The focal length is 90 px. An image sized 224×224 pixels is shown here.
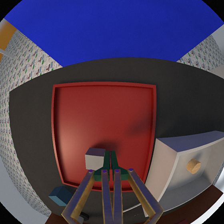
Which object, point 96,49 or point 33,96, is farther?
point 96,49

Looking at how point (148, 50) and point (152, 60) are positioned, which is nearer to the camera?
point (152, 60)

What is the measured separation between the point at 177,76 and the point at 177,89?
37mm

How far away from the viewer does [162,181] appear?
108mm

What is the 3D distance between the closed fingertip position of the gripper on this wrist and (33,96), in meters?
0.244

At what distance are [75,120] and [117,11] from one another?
0.473m

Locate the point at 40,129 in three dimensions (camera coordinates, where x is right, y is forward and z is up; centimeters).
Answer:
(-18.7, 17.7, -4.5)

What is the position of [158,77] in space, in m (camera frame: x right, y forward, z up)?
(0.104, 0.170, 0.077)

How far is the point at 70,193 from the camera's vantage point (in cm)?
17.3

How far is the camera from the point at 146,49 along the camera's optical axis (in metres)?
0.523

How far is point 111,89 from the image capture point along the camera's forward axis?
6.66 inches

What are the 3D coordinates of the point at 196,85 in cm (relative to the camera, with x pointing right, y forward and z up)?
(24.2, 16.7, 7.5)

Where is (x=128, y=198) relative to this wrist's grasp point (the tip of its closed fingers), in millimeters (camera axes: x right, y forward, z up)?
(51, 50, -194)

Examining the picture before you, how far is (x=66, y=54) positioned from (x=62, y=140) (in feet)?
2.038

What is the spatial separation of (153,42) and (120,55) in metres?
0.284

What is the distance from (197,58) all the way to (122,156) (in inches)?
84.50

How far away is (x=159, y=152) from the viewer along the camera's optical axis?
0.146 meters

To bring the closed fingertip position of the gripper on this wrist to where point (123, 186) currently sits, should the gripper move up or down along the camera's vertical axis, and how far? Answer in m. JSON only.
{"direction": "down", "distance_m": 0.126}

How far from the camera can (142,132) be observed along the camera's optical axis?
0.169 meters

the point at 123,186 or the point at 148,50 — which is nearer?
the point at 123,186

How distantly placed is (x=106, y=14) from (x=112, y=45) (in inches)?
10.09

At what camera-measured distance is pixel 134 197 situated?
17.5 centimetres

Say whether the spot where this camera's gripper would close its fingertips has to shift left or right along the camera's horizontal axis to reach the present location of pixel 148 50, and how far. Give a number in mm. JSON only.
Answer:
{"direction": "right", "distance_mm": 279}

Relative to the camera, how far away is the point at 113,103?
170mm

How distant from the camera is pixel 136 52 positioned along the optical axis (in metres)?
0.570
